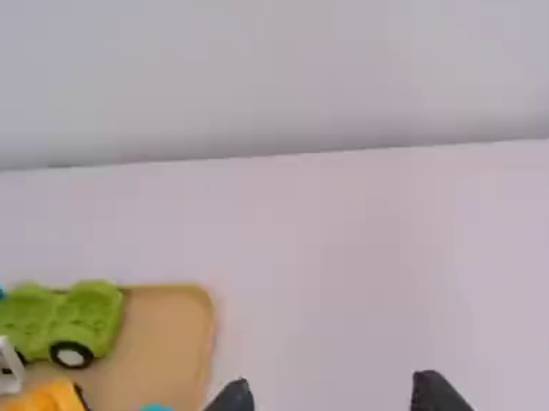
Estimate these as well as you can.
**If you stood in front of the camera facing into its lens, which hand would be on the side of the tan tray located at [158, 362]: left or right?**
right

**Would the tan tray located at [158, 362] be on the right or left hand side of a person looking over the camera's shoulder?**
left

